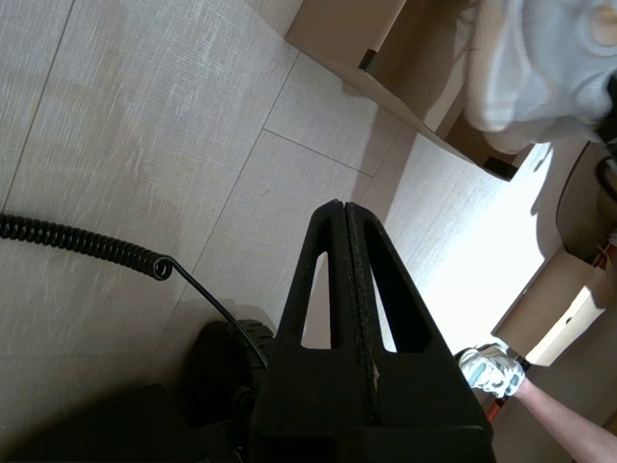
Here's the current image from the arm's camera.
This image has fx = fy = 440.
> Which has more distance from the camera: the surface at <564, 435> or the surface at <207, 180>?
The surface at <564, 435>.
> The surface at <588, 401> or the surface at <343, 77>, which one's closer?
The surface at <343, 77>.
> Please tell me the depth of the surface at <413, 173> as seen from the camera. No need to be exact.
25 inches.
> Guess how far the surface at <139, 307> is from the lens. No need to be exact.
19 inches.
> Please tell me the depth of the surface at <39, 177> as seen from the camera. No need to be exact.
15 inches.
